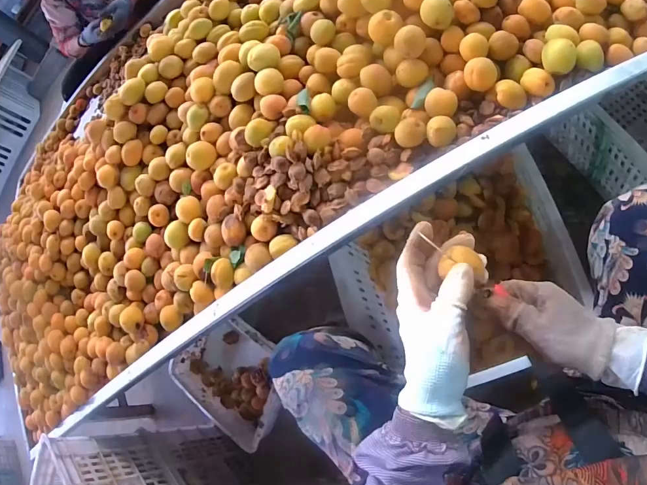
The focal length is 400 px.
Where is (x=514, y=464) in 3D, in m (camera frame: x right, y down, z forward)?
(0.160, 0.198, 0.285)

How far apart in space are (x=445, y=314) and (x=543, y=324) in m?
0.080

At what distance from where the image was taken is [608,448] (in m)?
0.249

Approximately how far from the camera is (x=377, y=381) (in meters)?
0.428

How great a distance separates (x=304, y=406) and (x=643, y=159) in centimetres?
61.5

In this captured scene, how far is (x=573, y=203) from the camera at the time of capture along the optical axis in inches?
29.79

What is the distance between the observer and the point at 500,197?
0.669 m

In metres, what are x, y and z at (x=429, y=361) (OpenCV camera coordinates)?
(0.081, 0.093, 0.297)

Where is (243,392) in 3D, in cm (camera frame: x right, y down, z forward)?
(-21.6, 37.0, 96.0)

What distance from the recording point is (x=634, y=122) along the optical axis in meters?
0.707

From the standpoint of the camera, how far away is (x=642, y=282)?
29.5 centimetres

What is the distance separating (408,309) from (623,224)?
236 millimetres

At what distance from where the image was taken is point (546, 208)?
0.528m

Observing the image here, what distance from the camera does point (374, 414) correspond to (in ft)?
1.347

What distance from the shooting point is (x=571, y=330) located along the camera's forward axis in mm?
262
